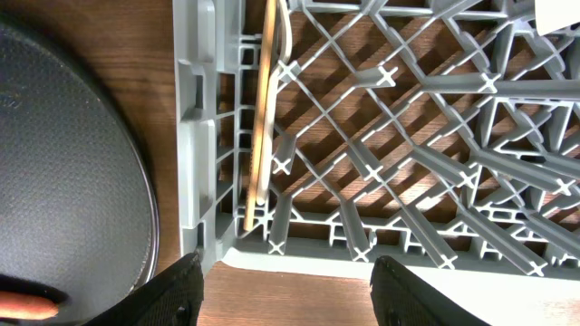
Which way should I jog the tool to line it up with the fork at (260, 119), left or right?
Answer: left
How far forward is the fork at (260, 119), measured from the fingertips along where the gripper points? Round it.
Answer: around 0.15 metres
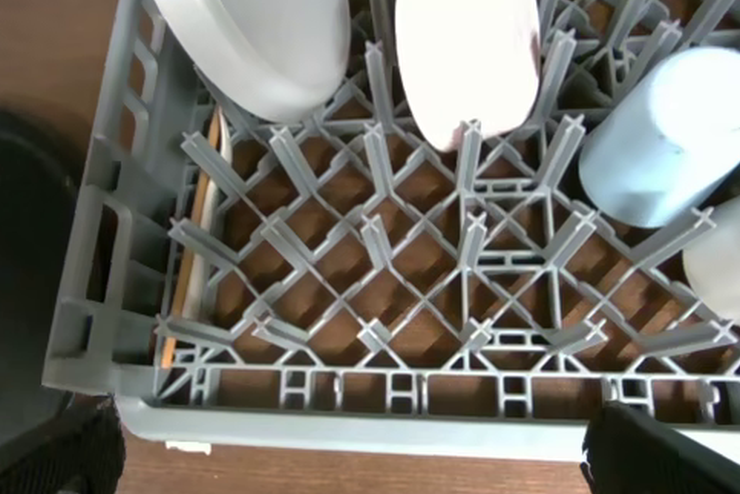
Which way should I jog the tool to line it up with the blue cup, left or right?
Answer: right
How far forward is the blue cup, measured from the fingertips along where the gripper points? Round it.
Answer: around 0.16 metres
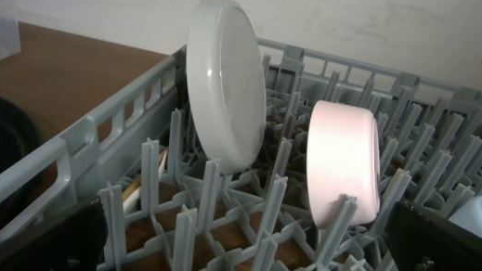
Which way should I jog the tool to line it up with the plate at (226, 81), left or right?
Answer: left
How far forward is the plate at (226, 81), measured from the fingertips along where the gripper points? Round it.
Answer: around 0.16 metres
